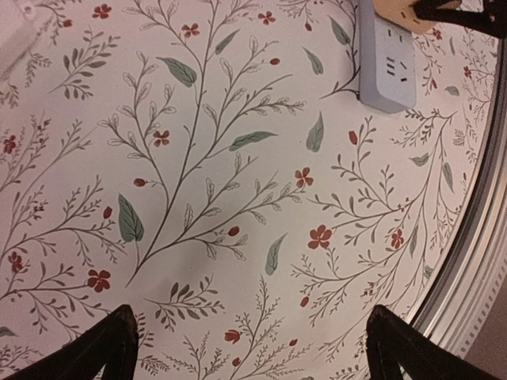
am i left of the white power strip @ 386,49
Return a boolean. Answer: true
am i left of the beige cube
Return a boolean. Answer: true
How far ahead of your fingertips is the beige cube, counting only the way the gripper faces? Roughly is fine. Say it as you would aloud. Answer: five inches
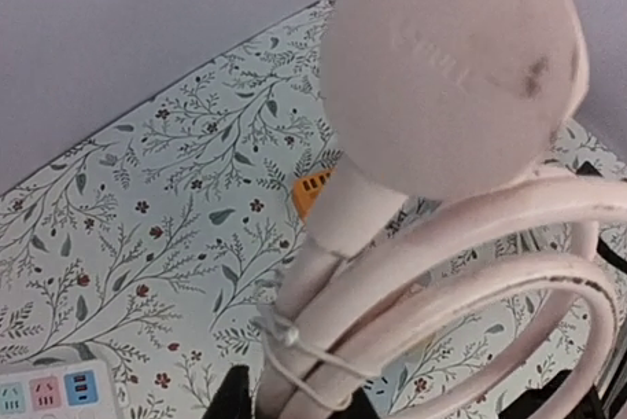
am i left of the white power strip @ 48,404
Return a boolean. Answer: false
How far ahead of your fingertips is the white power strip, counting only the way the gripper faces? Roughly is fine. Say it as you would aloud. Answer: seven inches
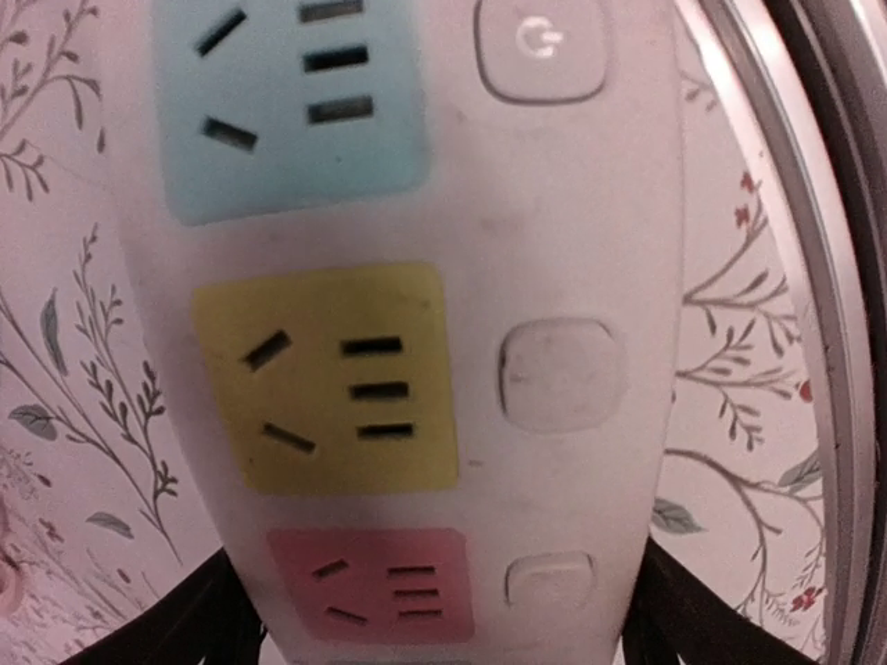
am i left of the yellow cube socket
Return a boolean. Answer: false
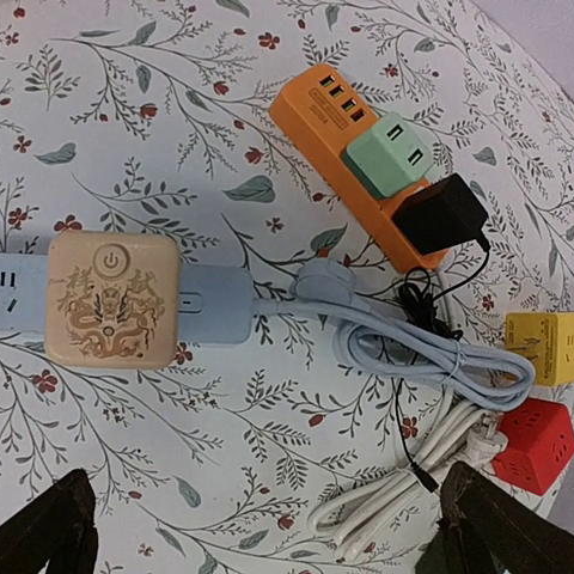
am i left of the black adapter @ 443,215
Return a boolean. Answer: true
